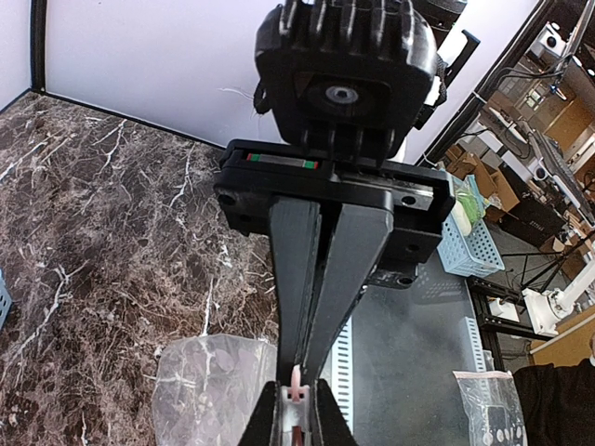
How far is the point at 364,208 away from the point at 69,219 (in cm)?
49.7

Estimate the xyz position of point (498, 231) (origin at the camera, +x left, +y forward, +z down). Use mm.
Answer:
(-2210, 2870, 78)

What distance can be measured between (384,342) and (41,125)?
2.664 ft

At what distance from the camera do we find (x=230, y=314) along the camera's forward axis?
0.455 m

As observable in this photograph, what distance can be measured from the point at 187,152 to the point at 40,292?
400 millimetres

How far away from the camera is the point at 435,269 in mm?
715

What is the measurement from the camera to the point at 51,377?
0.288m

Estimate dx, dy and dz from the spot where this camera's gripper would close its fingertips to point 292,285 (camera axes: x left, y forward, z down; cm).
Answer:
(0.1, 1.7, -3.3)

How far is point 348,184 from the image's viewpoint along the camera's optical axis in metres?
0.119

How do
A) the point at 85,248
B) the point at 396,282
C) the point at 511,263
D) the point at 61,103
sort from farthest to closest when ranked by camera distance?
the point at 511,263, the point at 61,103, the point at 85,248, the point at 396,282

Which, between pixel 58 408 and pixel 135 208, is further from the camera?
pixel 135 208

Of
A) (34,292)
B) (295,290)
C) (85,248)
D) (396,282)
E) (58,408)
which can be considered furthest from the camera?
(85,248)

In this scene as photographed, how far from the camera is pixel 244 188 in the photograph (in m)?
0.121

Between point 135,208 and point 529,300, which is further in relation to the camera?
point 529,300

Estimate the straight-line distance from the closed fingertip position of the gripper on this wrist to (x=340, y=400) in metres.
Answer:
0.403

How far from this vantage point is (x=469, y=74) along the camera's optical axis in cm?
56.2

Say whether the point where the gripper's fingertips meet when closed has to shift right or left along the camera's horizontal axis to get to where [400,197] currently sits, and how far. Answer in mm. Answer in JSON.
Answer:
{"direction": "right", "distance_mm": 43}

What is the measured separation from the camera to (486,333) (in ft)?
2.145

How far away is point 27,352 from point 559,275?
13.509 ft

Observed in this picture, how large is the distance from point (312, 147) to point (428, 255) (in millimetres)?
85

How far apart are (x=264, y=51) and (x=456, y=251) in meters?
0.748

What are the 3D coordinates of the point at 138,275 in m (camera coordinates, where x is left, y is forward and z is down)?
(0.222, 0.432, 0.075)

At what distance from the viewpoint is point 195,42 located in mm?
566

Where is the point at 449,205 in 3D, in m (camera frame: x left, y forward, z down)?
(-0.067, 0.122, -0.008)

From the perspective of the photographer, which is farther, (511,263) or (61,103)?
(511,263)

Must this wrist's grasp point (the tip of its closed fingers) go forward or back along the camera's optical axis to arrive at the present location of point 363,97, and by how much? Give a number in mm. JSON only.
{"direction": "back", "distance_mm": 23}

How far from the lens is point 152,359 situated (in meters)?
0.366
